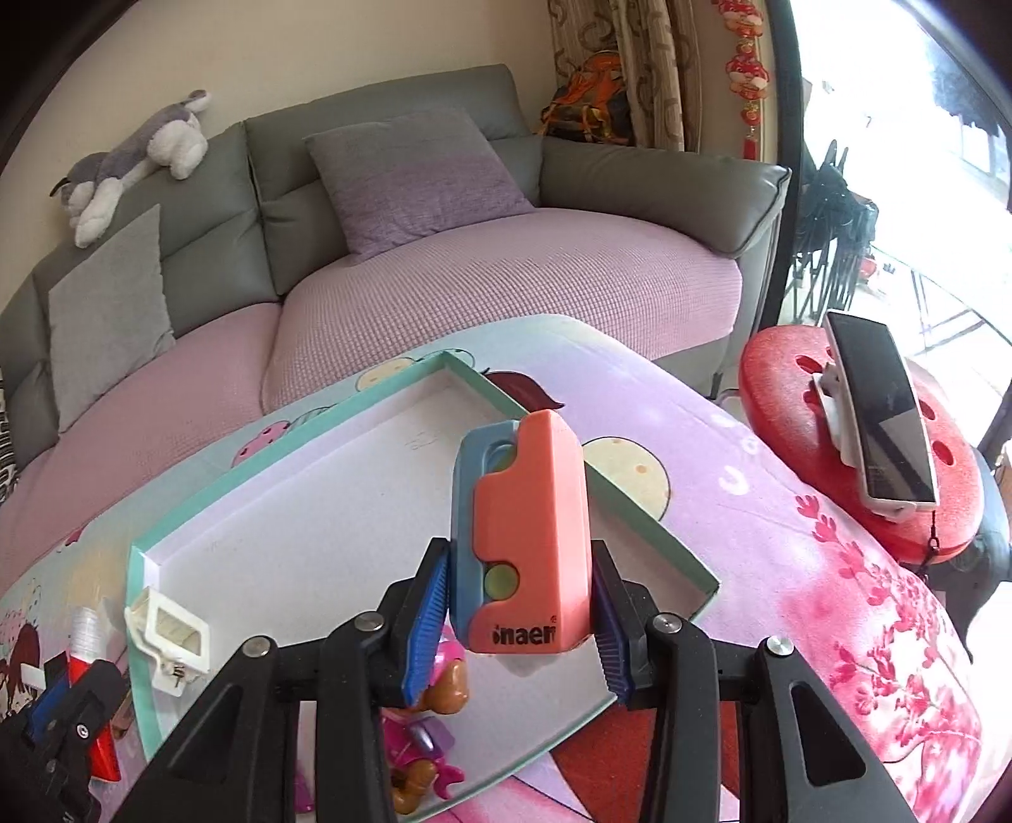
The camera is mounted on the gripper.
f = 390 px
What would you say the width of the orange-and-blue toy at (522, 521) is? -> The estimated width of the orange-and-blue toy at (522, 521) is 3.9 centimeters.
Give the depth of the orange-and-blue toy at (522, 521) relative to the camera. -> The orange-and-blue toy at (522, 521) lies at roughly 10.3 centimeters from the camera.
